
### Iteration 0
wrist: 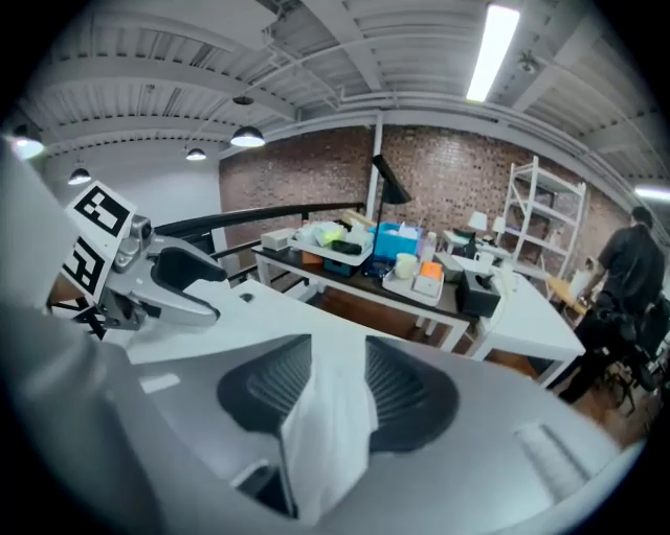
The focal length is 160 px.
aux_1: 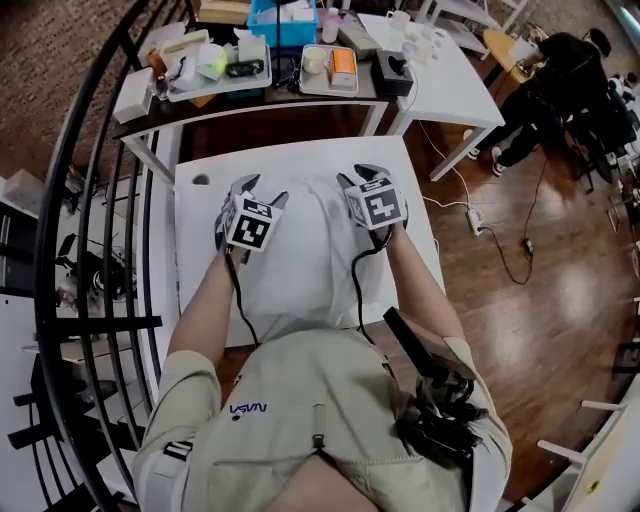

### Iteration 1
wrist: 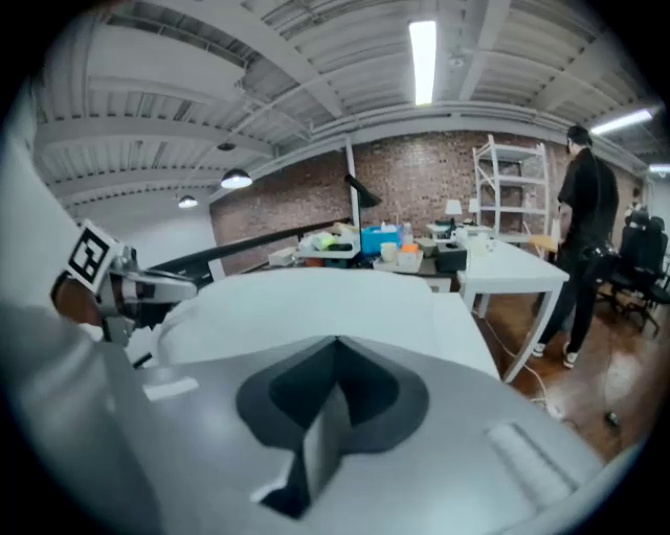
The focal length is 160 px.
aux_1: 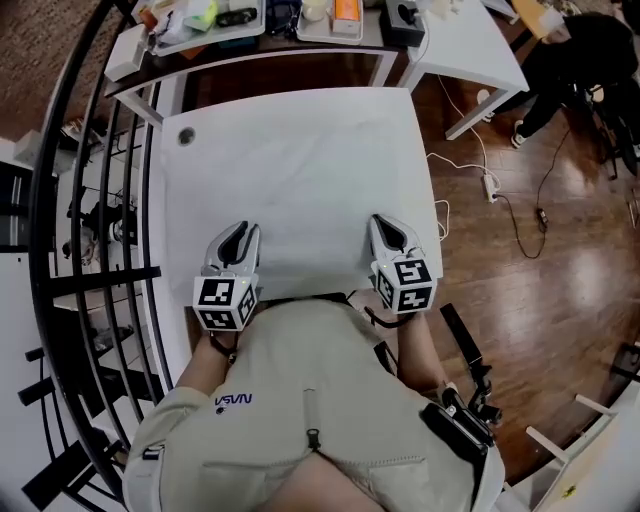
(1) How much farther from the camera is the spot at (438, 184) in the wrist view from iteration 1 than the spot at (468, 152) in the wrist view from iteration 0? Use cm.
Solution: 55
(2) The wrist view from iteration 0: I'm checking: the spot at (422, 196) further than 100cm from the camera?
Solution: yes
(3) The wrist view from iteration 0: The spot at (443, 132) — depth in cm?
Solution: 171
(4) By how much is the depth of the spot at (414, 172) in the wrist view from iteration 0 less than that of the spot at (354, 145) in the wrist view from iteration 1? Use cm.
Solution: 42
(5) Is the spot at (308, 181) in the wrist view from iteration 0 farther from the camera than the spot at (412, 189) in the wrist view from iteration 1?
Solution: yes
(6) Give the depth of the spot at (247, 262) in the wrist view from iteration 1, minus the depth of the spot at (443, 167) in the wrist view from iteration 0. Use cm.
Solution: 289
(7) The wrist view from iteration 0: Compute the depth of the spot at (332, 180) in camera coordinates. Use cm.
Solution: 283
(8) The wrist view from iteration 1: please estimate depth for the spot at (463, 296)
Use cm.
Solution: 55
